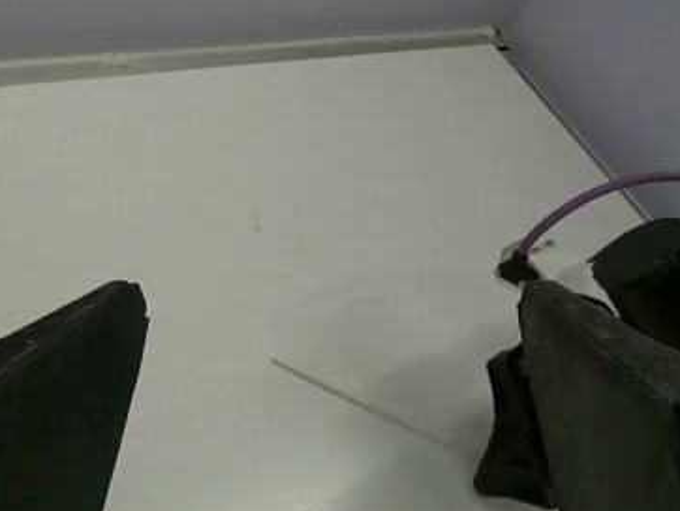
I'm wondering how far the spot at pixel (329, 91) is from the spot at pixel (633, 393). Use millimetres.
700 mm

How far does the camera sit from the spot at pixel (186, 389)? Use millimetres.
507 mm

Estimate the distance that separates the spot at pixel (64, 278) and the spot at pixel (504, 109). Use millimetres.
548 mm

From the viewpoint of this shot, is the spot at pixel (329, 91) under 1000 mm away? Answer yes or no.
Yes

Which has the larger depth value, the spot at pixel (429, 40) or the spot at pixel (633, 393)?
The spot at pixel (429, 40)

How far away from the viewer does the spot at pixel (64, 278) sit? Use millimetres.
524 mm

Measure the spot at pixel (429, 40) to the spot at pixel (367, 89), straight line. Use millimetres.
167 mm

